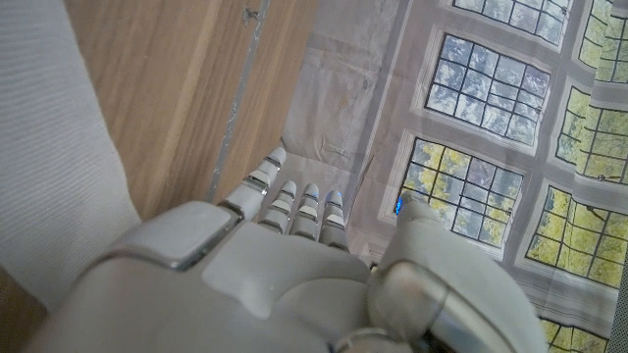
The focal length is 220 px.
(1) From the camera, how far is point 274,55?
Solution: roughly 12.4 inches
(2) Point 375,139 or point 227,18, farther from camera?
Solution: point 375,139
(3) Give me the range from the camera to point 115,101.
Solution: roughly 4.3 inches
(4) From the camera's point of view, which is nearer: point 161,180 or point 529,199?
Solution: point 161,180
